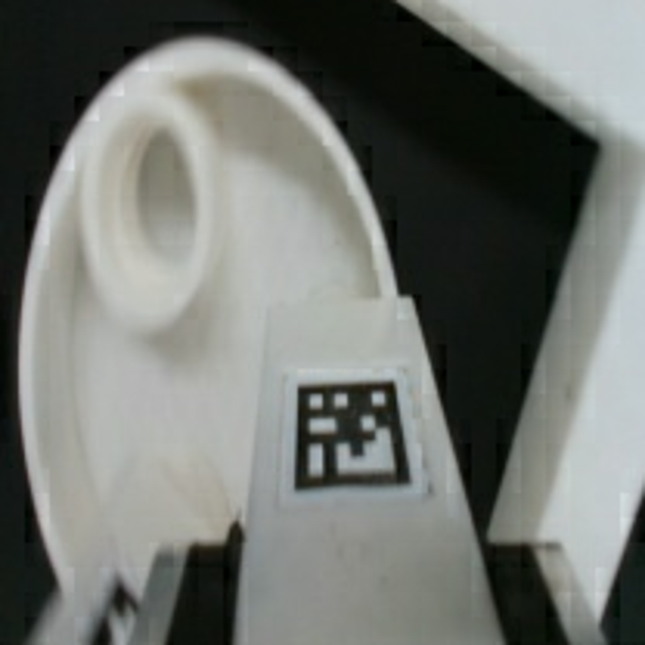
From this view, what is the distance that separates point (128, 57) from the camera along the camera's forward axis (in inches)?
5.91

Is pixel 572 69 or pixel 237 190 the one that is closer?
pixel 572 69

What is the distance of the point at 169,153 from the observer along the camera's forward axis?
15.2 cm

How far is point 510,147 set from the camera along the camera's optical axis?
140 mm

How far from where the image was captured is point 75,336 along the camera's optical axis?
0.164 metres

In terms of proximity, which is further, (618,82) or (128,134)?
(128,134)

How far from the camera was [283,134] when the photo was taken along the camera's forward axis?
0.478 ft

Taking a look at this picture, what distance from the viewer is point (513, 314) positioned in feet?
0.480

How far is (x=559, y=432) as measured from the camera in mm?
125

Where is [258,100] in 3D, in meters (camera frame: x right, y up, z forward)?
(-0.019, 0.037, 0.145)

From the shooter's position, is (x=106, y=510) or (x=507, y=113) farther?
(x=106, y=510)

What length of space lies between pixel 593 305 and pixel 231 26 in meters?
0.108

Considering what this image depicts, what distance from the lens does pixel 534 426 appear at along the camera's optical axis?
140mm

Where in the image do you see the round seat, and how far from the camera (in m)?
[100, 376], 0.165 m

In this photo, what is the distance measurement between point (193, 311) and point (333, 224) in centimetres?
4.8

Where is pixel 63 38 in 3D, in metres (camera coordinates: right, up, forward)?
(-0.080, 0.049, 0.152)

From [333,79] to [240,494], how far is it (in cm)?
8.0
